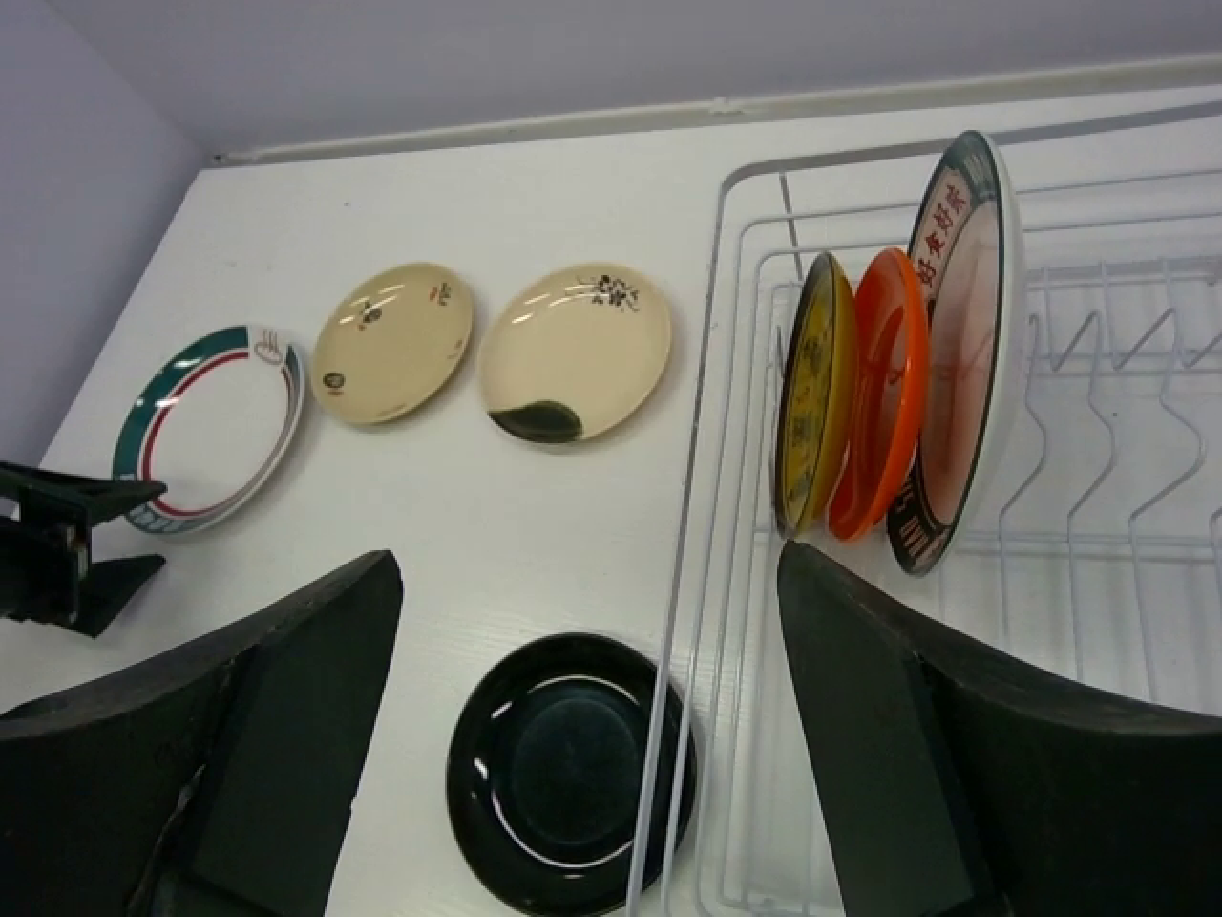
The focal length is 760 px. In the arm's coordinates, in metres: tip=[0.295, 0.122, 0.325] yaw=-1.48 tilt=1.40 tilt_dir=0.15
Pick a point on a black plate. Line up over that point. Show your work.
Black plate: pixel (545, 765)
Where the gripper would land: (799, 764)
Error right in the image ~ -0.142 m
Error up in the image ~ 0.006 m
Image right, in the arm's axes = (cos(yaw), sin(yaw)) = (cos(-1.48), sin(-1.48)) = (0.091, -0.996)
Image up, in the arm's axes = (-sin(yaw), cos(yaw)) = (0.996, 0.091)
Move = error right * image right + error up * image up = -0.142 * (0.091, -0.996) + 0.006 * (0.996, 0.091) = (-0.007, 0.142) m
Goal = tip + move = (0.295, 0.122) + (-0.007, 0.142) = (0.288, 0.264) m
Distance to move = sqrt((-0.007)**2 + 0.142**2) = 0.142 m
Lined up before moving (within 0.02 m)? 0.142 >= 0.02, so no
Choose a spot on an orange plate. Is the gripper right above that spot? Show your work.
Orange plate: pixel (892, 325)
Where the gripper would land: (799, 764)
Error right in the image ~ 0.080 m
Error up in the image ~ 0.164 m
Image right, in the arm's axes = (cos(yaw), sin(yaw)) = (cos(-1.48), sin(-1.48)) = (0.091, -0.996)
Image up, in the arm's axes = (-sin(yaw), cos(yaw)) = (0.996, 0.091)
Move = error right * image right + error up * image up = 0.080 * (0.091, -0.996) + 0.164 * (0.996, 0.091) = (0.171, -0.065) m
Goal = tip + move = (0.295, 0.122) + (0.171, -0.065) = (0.466, 0.057) m
Distance to move = sqrt(0.171**2 + (-0.065)**2) = 0.183 m
Lined up (within 0.02 m)? 0.183 >= 0.02, so no
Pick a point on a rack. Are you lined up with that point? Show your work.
Rack: pixel (1083, 568)
Where the gripper would land: (799, 764)
Error right in the image ~ 0.156 m
Error up in the image ~ 0.086 m
Image right, in the arm's axes = (cos(yaw), sin(yaw)) = (cos(-1.48), sin(-1.48)) = (0.091, -0.996)
Image up, in the arm's axes = (-sin(yaw), cos(yaw)) = (0.996, 0.091)
Move = error right * image right + error up * image up = 0.156 * (0.091, -0.996) + 0.086 * (0.996, 0.091) = (0.100, -0.148) m
Goal = tip + move = (0.295, 0.122) + (0.100, -0.148) = (0.395, -0.026) m
Distance to move = sqrt(0.100**2 + (-0.148)**2) = 0.179 m
Lined up (within 0.02 m)? 0.179 >= 0.02, so no
